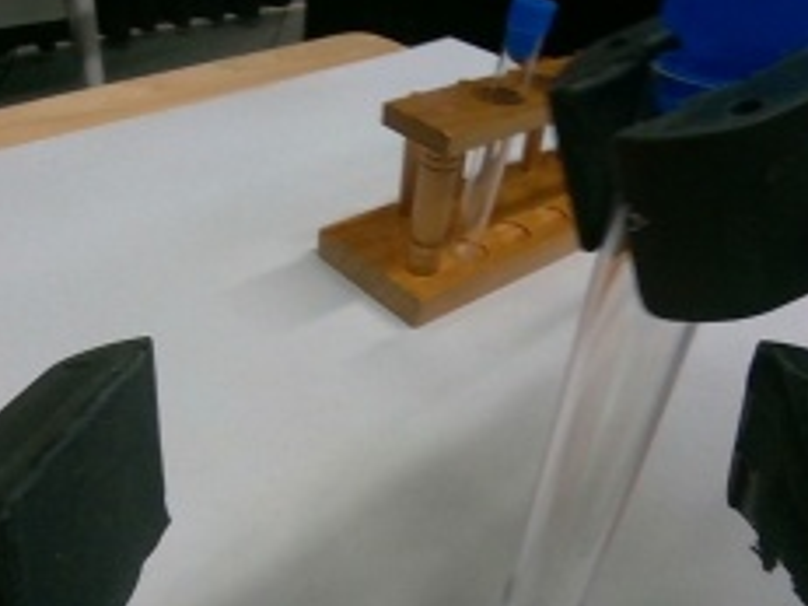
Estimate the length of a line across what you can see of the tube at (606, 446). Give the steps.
Actual size ≈ 1.3 cm
Opposite edges: (555, 433), (646, 457)
Size in pixels = √((646 − 555)² + (457 − 433)²) = 94 px
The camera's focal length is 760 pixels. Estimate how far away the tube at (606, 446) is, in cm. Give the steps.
Distance = focal length × actual size / size in pixels = 760 × 1.3 / 94 = 10.5 cm
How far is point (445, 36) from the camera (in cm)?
127.5
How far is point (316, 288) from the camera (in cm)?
33.5
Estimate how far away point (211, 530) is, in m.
0.232
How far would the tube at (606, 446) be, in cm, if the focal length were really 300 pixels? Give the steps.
Distance = focal length × actual size / size in pixels = 300 × 1.3 / 94 = 4.1 cm
